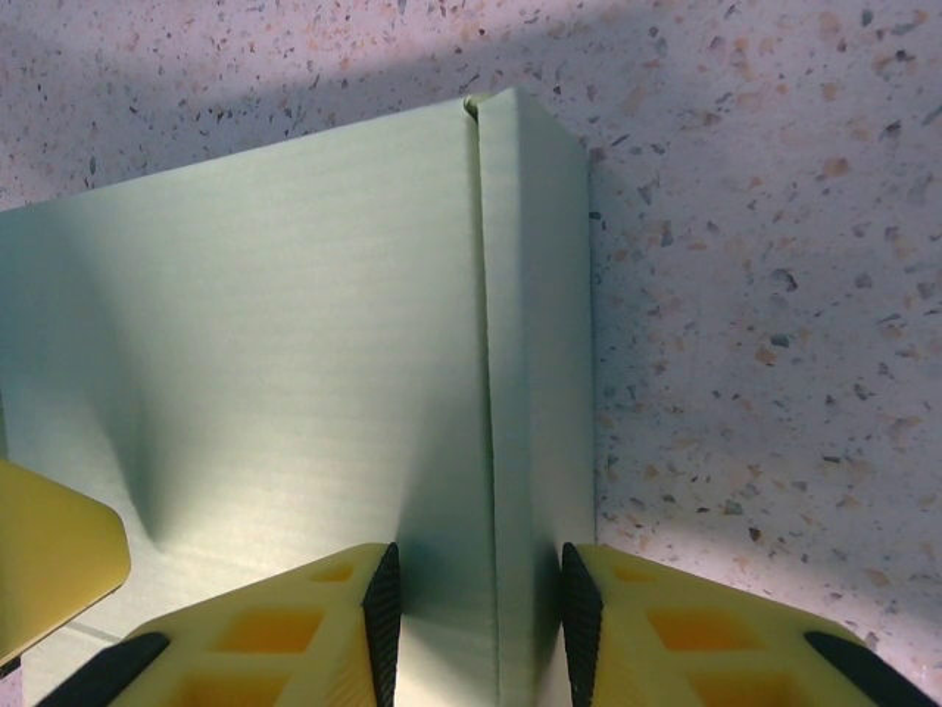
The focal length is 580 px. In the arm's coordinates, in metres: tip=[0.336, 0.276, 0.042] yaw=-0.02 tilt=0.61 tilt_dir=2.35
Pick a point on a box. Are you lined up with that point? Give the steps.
Box: at (302, 349)
Going straight down, the gripper lands at: (481, 573)
Gap right in the image ≈ -0.030 m
Gap up in the image ≈ 0.036 m
Image right, in the arm's axes = (cos(yaw), sin(yaw)) = (cos(-0.02), sin(-0.02)) = (1.000, -0.020)
Image up, in the arm's axes = (-sin(yaw), cos(yaw)) = (0.020, 1.000)
Move = gap right · image right + gap up · image up = -0.030 · (1.000, -0.020) + 0.036 · (0.020, 1.000) = (-0.029, 0.037) m
New position = tip + move = (0.336, 0.276) + (-0.029, 0.037) = (0.307, 0.313) m
Length of the move = √((-0.029)² + 0.037²) = 0.047 m
Lined up (within 0.02 m)? 0.047 ≥ 0.02, so no
